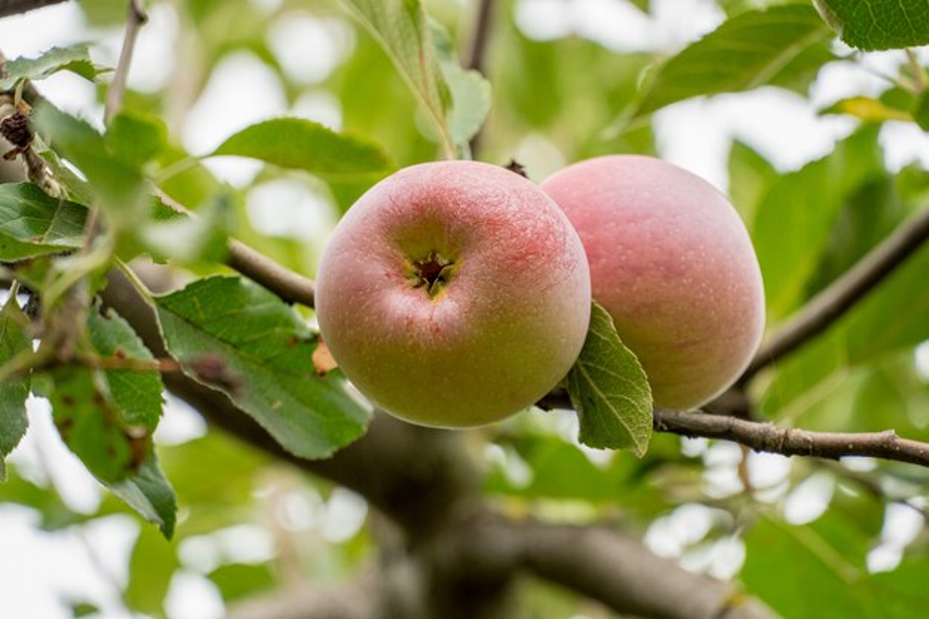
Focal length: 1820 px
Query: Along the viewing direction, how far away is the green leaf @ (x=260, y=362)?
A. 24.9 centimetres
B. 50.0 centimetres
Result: B. 50.0 centimetres
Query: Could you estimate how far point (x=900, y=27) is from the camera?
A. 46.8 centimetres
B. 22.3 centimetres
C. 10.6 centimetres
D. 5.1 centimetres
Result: A. 46.8 centimetres
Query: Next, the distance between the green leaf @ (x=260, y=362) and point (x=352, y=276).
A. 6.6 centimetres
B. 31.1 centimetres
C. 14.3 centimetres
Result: A. 6.6 centimetres
